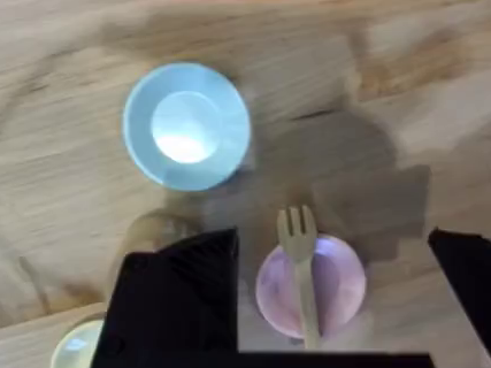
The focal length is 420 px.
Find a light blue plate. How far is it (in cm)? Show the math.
Pixel: (184, 115)
Edge pixels: (123, 127), (250, 127)
Size in the image = 250 − 123 = 127 px
True size ≈ 7.8 cm
Distance = focal length × true size / size in the image = 420 × 7.8 / 127 = 25.8 cm
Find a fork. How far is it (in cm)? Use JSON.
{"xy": [297, 227], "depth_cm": 28.3}
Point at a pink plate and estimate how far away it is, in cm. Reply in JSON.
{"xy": [338, 269], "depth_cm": 29.8}
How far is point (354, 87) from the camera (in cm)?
27.8
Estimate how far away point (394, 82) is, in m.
0.280
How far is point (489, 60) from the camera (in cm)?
28.4
